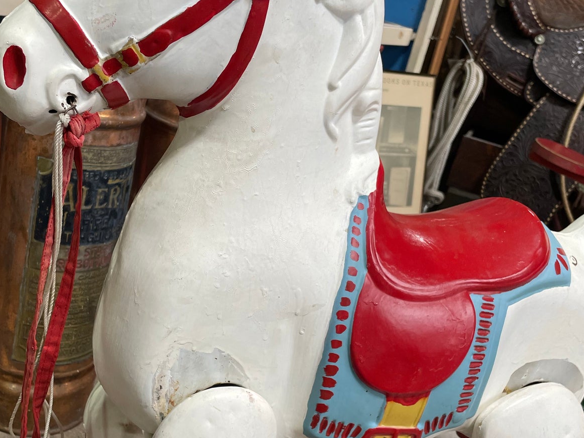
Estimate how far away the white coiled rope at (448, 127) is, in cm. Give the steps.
Endpoints: (474, 61), (422, 211)
True span ~ 37.6 cm
Apparent span = sqrt((474 - 422)**2 + (211 - 61)**2) = 159 px
Focal length ~ 740 px
Distance from the camera = focal length * true span / apparent span = 740 * 37.6 / 159 = 175.0 cm
